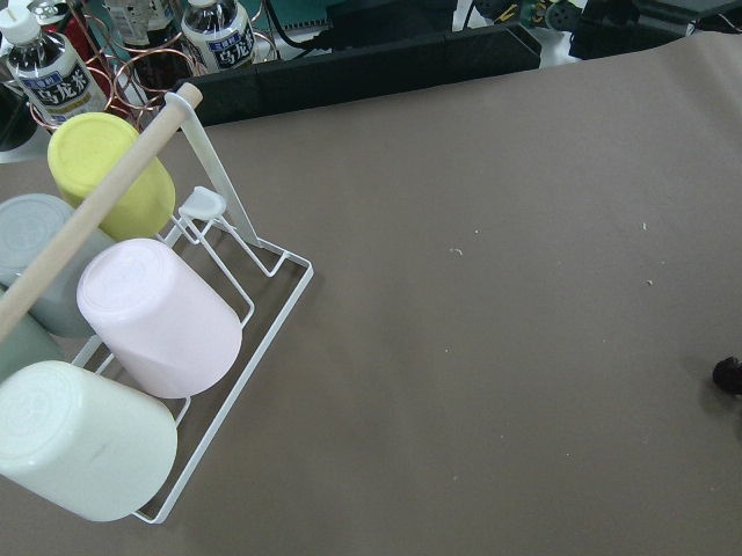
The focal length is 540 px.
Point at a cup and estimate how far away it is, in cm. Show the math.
Position in the image: (160, 319)
Opposite edges: (100, 254), (217, 380)
Span in pixels = √((217 - 100)² + (380 - 254)²) = 172 px
Physical span ≈ 10.0 cm
Distance = focal length · physical span / span in pixels = 540 · 10.0 / 172 = 31.4 cm
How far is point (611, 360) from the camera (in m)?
0.421
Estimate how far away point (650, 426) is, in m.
0.397
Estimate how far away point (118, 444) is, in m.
0.278
